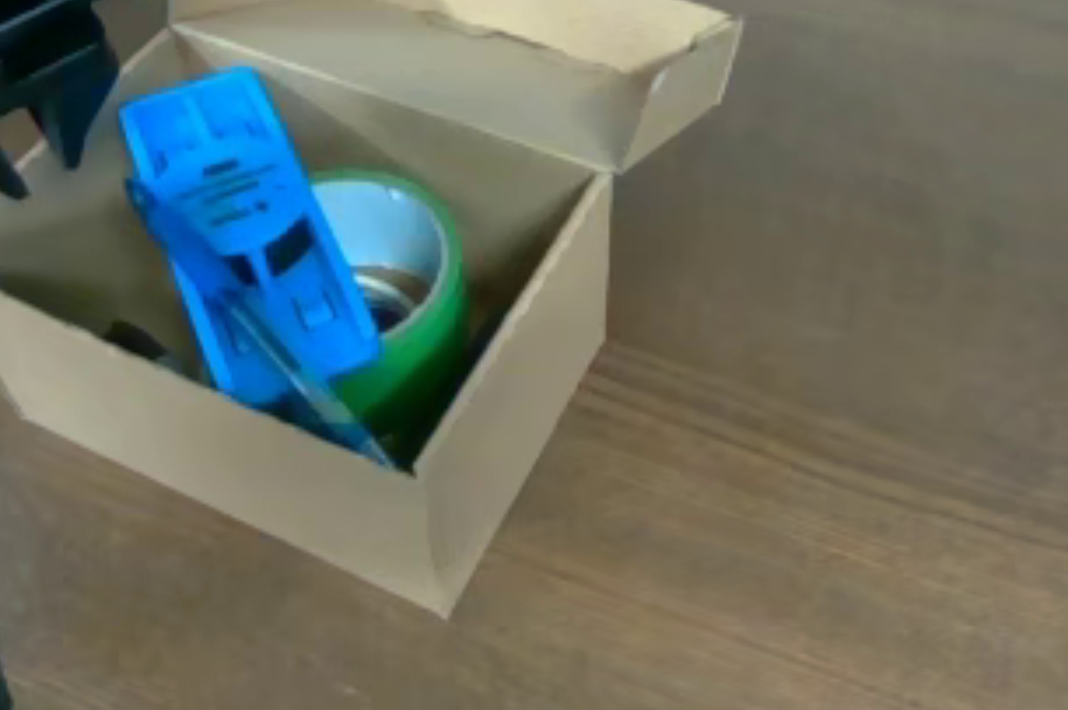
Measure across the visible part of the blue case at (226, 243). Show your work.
Real size ≈ 5.0 cm
Opposite edges: (174, 266), (315, 205)
Size in pixels = √((315 - 174)² + (266 - 205)²) = 154 px
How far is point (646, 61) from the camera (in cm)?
52.0
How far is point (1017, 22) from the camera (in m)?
0.611
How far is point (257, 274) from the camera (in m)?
0.376
